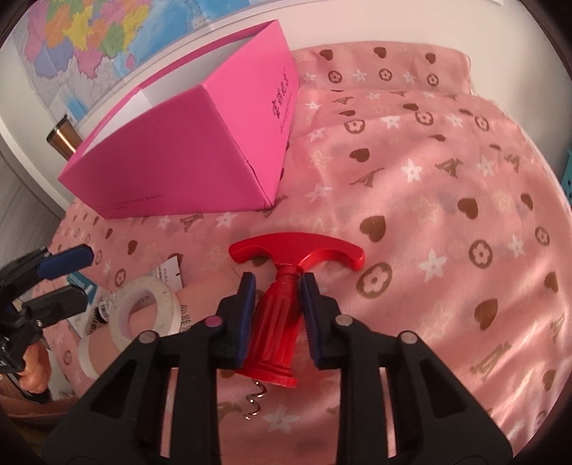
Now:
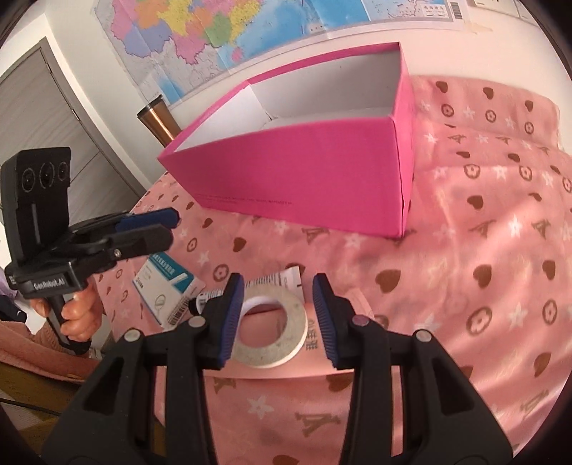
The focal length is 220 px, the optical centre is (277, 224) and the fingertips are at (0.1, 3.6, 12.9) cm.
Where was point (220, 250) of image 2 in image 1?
[118, 256]
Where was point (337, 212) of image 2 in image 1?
[204, 194]
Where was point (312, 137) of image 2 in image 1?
[149, 126]
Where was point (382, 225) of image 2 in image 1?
[248, 198]
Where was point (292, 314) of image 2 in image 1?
[162, 302]
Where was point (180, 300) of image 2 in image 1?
[90, 311]
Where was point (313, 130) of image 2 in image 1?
[147, 119]
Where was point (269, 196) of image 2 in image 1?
[145, 194]
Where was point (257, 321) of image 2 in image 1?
[141, 316]
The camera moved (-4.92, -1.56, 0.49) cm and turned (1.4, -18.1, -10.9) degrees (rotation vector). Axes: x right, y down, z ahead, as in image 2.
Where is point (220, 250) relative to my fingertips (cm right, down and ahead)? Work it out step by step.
In image 1: (118, 256)
Lens distortion: too large to triangulate
Estimated depth ~ 24.2 cm
Right of the camera ~ -6.5 cm
Down from the camera ~ 3.0 cm
From the fingertips = (right, down, depth) - fingertips = (-6.5, 3.0, 24.2) - (0.1, 3.6, 12.9) = (-6.6, -0.6, 11.3) cm
Between the fingers? no
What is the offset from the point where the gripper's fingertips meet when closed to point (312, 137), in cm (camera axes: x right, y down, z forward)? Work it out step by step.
In image 1: (149, 126)
Lens distortion: too large to triangulate
Estimated depth ~ 12.1 cm
Right of the camera ~ 2.1 cm
Down from the camera ~ -5.1 cm
From the fingertips = (right, down, depth) - fingertips = (2.1, -5.1, 12.1) - (0.1, 3.6, 12.9) = (2.0, -8.7, -0.8) cm
Between the fingers? no
